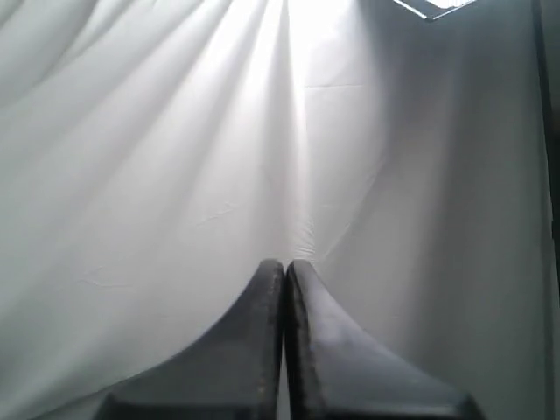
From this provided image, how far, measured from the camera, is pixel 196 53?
964mm

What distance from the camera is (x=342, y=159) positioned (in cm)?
95.7

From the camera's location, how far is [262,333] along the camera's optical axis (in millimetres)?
77

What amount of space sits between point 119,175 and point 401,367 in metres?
0.93

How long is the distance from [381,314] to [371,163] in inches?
12.86

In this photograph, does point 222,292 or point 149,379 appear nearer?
point 149,379

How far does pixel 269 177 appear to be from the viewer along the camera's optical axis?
92.3cm

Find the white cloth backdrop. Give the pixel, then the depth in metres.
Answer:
[176, 157], 0.933 metres

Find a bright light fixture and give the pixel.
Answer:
(433,8)

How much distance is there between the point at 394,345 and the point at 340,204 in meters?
0.31

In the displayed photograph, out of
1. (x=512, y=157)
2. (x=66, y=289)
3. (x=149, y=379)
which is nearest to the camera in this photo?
(x=149, y=379)

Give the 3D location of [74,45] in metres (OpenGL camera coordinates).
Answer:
(-0.438, 0.315, -0.934)

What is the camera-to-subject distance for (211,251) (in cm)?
89.6

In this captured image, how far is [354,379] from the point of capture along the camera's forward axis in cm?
6.0

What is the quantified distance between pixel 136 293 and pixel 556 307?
2.940ft

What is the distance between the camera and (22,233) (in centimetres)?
88.5

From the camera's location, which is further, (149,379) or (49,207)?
(49,207)

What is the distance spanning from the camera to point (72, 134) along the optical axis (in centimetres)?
91.6

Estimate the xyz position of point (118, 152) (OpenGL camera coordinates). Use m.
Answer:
(-0.343, 0.086, -0.926)
